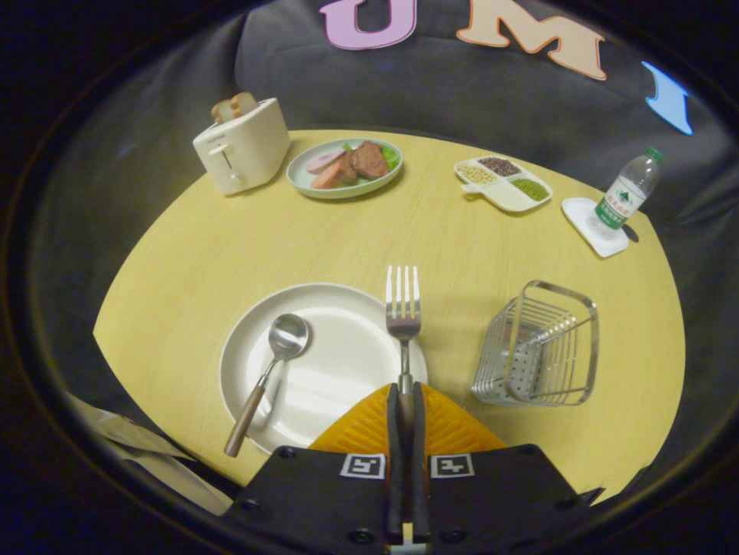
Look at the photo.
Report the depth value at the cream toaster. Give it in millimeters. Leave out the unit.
338
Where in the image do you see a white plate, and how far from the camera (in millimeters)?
[343, 362], 237 mm
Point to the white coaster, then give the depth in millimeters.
[594, 237], 296 mm
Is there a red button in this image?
nope
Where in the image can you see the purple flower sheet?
no purple flower sheet visible
